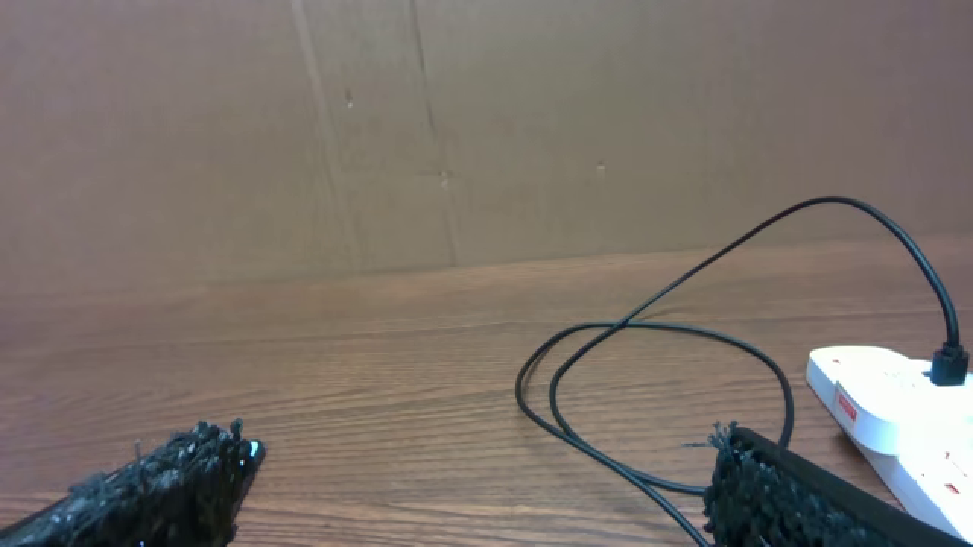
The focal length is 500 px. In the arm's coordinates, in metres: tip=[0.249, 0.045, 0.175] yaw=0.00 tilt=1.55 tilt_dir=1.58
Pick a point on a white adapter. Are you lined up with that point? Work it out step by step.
White adapter: at (903, 417)
Spot straight below the gripper: below the image
Offset right in the image ≈ 0.203 m
Offset up in the image ≈ 0.131 m
Image right, in the arm's axes = (cos(yaw), sin(yaw)) = (cos(0.00), sin(0.00)) = (1.000, 0.000)
Image up, in the arm's axes = (-sin(yaw), cos(yaw)) = (0.000, 1.000)
Move = offset right × image right + offset up × image up = 0.203 × (1.000, 0.000) + 0.131 × (0.000, 1.000) = (0.203, 0.131) m
Goal = tip + move = (0.249, 0.045) + (0.203, 0.131) = (0.452, 0.176) m
Length of the move = √(0.203² + 0.131²) = 0.242 m
Lined up (within 0.02 m)? 0.242 ≥ 0.02, so no
